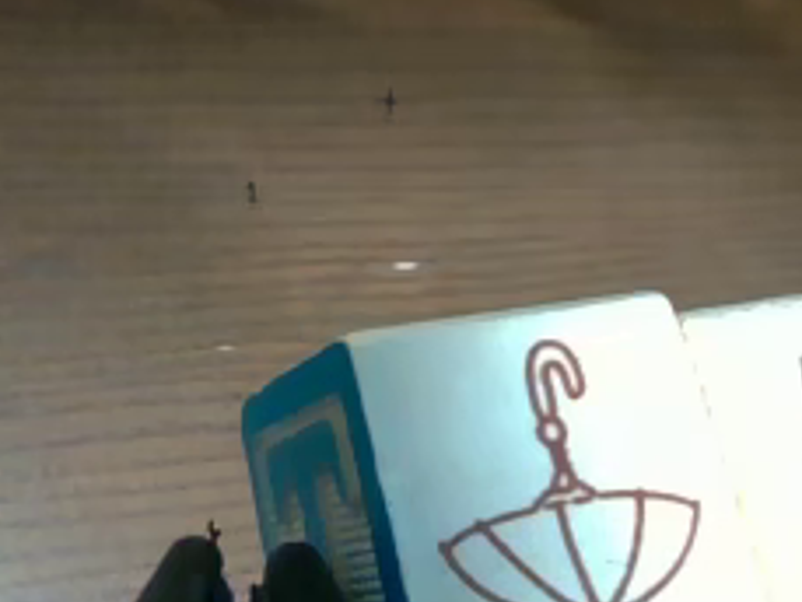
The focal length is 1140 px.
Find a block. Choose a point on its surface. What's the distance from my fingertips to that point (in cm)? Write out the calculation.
Where the fingertips would meet: pixel (240, 601), depth ≈ 9.5 cm
Block: pixel (488, 463), depth ≈ 8.8 cm
Forward = object depth - fingertip depth = 8.8 - 9.5 = -0.7 cm
Right of the fingertips ≈ 1.9 cm
Down from the fingertips ≈ -1.3 cm
Total distance = sqrt(forward^2 + right^2 + down^2) = sqrt((-0.7)^2 + 1.9^2 + (-1.3)^2) = 2.4 cm
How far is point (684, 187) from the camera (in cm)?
27.7
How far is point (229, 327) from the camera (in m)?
0.225
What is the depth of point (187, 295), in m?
0.223
